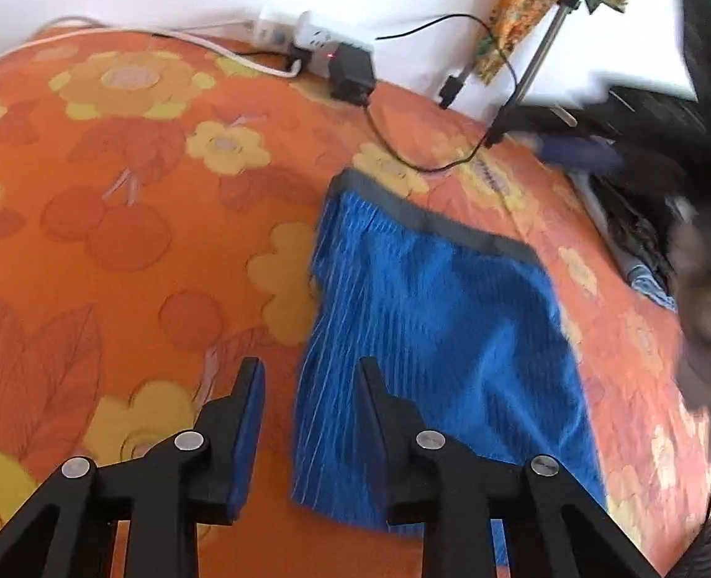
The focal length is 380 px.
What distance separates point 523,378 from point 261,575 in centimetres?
17.5

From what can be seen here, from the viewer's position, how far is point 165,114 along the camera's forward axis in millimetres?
260

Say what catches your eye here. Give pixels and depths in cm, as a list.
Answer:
- pants (434, 329): 21.7 cm
- orange flowered bed (69, 242): 16.5 cm
- grey waistband (431, 218): 27.9 cm

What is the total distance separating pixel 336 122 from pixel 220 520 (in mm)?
350

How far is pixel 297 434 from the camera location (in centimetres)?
15.9

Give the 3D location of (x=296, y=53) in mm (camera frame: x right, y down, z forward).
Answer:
(-61, -267, 371)

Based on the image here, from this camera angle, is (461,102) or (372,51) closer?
(372,51)

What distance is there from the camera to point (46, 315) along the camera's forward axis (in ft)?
0.454

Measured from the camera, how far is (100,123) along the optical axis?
22.7 centimetres

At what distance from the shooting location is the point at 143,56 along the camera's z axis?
0.310 m

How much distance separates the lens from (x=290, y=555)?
0.128 meters

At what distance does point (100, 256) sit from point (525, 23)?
55.2 cm

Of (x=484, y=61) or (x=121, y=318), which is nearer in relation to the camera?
(x=121, y=318)

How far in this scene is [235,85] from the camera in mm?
325

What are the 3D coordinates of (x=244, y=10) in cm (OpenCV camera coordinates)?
(-13.1, -35.4, 37.5)

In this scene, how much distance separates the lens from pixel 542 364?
0.707 feet

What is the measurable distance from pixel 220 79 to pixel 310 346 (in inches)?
11.60

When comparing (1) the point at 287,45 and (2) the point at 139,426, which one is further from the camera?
(1) the point at 287,45
